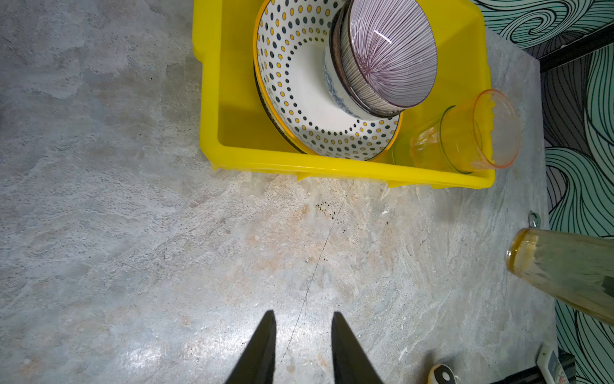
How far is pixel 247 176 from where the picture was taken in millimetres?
262

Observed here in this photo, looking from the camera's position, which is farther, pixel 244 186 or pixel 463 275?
pixel 463 275

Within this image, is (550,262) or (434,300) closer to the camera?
(550,262)

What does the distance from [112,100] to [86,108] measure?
0.073ft

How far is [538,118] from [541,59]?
200mm

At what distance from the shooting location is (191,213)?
236mm

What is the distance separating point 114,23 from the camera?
0.222 metres

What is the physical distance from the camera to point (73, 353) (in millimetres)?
191

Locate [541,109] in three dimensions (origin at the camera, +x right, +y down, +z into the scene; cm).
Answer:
(63.0, -21.8, 56.7)

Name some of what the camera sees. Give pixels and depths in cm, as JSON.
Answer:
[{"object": "dotted plate", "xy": [299, 99], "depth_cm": 25.3}, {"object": "yellow plastic bin", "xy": [332, 166], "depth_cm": 19.4}, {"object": "lilac striped bowl", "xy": [389, 56], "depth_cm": 25.1}]

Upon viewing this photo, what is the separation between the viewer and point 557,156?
590 millimetres

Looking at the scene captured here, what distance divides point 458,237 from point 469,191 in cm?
9.4

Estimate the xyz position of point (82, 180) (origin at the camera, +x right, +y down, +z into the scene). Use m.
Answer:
(-0.207, -0.016, 0.203)

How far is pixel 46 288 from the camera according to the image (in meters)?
0.188

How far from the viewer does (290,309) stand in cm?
27.1

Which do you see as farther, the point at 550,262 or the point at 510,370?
the point at 510,370

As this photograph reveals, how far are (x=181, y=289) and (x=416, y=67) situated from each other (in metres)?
0.339

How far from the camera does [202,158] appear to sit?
24.4 cm
